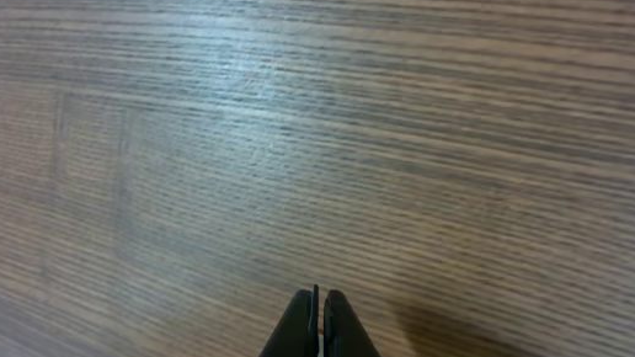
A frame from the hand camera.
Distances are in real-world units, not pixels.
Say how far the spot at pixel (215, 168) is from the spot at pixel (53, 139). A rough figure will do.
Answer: ~3 inches
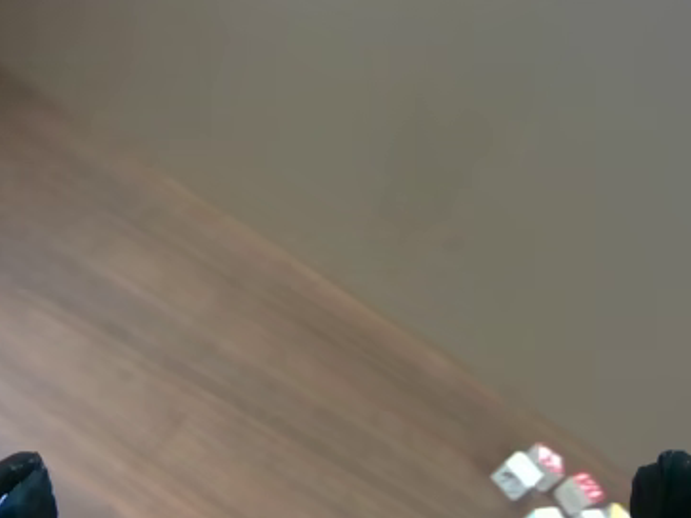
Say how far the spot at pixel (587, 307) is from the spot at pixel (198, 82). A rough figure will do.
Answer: ~19 inches
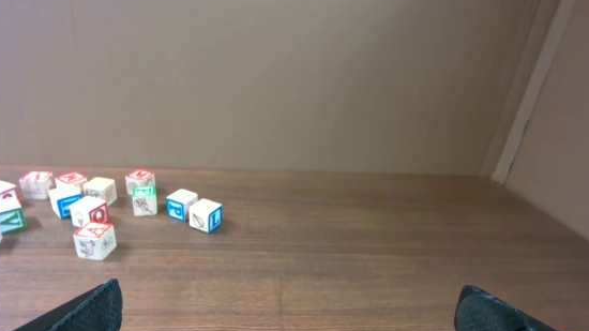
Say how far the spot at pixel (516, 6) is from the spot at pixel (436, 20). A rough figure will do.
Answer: ~6 inches
